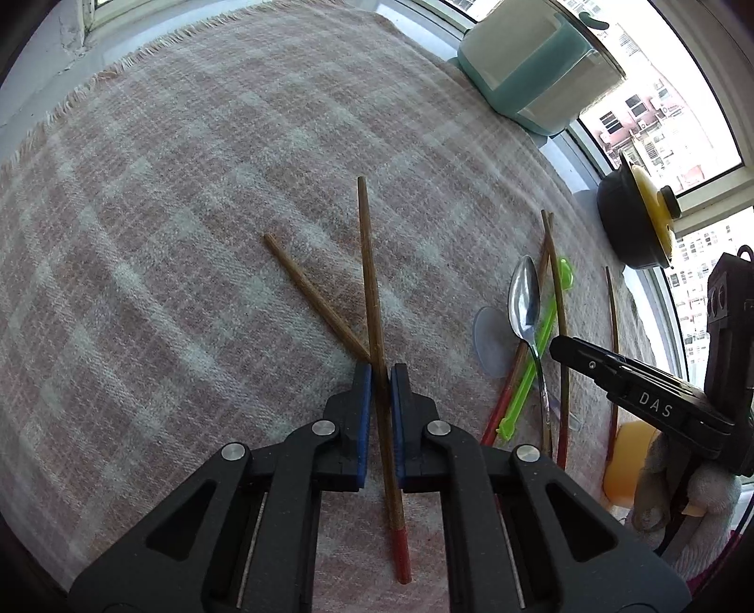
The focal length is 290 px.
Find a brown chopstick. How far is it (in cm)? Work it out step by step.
Position in the image: (320, 305)
Endpoints: (263, 234), (367, 361)
Size in pixels = sqrt((367 - 263)^2 + (361 - 234)^2) = 164 px
True size: about 7.5 cm
Depth = focal length * true size / size in pixels = 290 * 7.5 / 164 = 13.3 cm
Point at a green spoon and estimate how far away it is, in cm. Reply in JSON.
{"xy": [506, 428], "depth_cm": 14.0}
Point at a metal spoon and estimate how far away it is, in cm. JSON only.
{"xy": [524, 284], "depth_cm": 15.2}
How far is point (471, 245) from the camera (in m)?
0.174
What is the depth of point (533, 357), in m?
0.165
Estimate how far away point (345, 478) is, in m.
0.064
